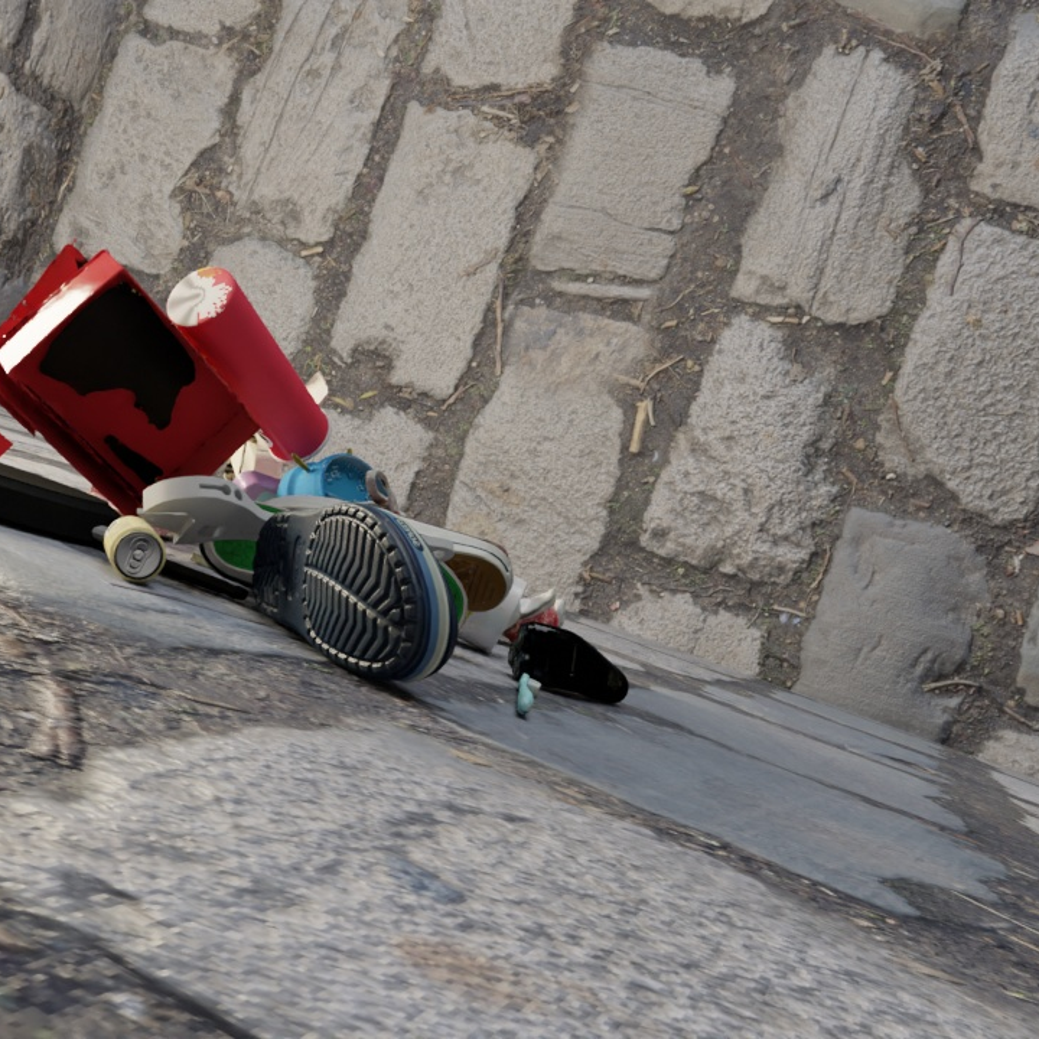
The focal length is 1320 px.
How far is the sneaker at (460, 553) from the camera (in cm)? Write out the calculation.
Opposite edges: (280, 496), (493, 607)
Actual size parallel to the image plane ≈ 21.4 cm
Apparent size = √((493 − 280)² + (607 − 496)²) = 240 px
Depth = focal length × actual size / apparent size = 1320 × 21.4 / 240 = 117.7 cm
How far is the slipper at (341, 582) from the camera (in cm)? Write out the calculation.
Opposite edges: (252, 592), (450, 592)
Actual size parallel to the image plane ≈ 13.6 cm
Apparent size = 450 − 252 = 198 px
Depth = focal length × actual size / apparent size = 1320 × 13.6 / 198 = 90.7 cm
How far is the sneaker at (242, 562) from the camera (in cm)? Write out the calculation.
Opposite edges: (198, 553), (467, 601)
Actual size parallel to the image plane ≈ 23.0 cm
Apparent size = √((467 − 198)² + (601 − 553)²) = 273 px
Depth = focal length × actual size / apparent size = 1320 × 23.0 / 273 = 111.2 cm
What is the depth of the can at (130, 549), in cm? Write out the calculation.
Opposite edges: (134, 515), (134, 583)
Actual size parallel to the image plane ≈ 4.8 cm
Apparent size = 583 − 515 = 68 px
Depth = focal length × actual size / apparent size = 1320 × 4.8 / 68 = 93.2 cm
